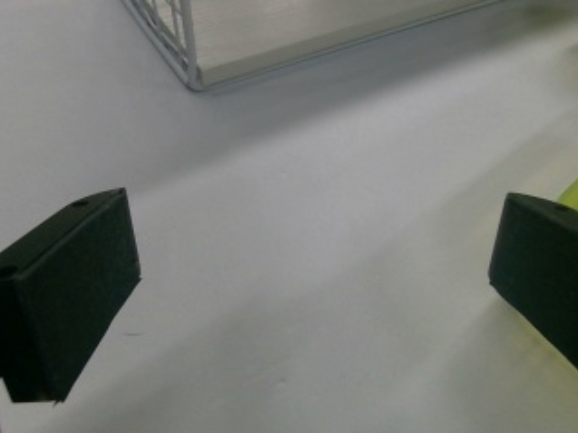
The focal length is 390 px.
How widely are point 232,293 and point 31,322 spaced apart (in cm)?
8.5

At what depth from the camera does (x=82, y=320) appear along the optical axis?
73 mm

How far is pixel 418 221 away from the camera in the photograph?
170 millimetres

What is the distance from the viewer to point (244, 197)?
0.552 ft

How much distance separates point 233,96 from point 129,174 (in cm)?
6.9

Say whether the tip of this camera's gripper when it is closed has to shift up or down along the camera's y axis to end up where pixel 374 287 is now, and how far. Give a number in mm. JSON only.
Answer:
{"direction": "down", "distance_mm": 25}

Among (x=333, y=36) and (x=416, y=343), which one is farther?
(x=333, y=36)

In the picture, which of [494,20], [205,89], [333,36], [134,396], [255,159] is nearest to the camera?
[134,396]

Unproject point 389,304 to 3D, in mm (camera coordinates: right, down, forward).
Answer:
(37, 33, 146)

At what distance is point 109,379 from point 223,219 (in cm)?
7.0

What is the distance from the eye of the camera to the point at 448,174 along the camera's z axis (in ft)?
0.617

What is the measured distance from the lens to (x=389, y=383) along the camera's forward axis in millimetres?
130

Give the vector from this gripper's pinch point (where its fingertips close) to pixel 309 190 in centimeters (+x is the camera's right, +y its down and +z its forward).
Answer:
(0.0, -1.4, 6.2)

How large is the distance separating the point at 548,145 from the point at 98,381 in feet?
0.766

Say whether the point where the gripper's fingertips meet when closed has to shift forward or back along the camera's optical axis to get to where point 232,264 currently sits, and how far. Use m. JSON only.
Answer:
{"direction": "forward", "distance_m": 0.038}

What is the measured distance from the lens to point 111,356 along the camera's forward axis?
0.126m

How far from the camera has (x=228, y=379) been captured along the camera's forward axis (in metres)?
0.126

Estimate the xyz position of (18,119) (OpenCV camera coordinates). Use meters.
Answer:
(-0.127, -0.046, 0.183)

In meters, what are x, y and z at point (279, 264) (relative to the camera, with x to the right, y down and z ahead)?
(-0.004, 0.018, 0.151)

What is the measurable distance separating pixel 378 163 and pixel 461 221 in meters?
0.046

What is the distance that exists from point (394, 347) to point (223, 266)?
69mm

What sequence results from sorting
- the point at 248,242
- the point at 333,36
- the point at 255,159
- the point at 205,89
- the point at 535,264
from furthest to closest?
1. the point at 333,36
2. the point at 205,89
3. the point at 255,159
4. the point at 248,242
5. the point at 535,264

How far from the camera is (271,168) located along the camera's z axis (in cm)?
17.9

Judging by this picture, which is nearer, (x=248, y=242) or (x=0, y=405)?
(x=0, y=405)

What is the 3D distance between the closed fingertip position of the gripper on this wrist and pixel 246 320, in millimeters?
49

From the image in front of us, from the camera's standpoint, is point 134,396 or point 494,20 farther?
point 494,20

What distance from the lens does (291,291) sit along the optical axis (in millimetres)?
145
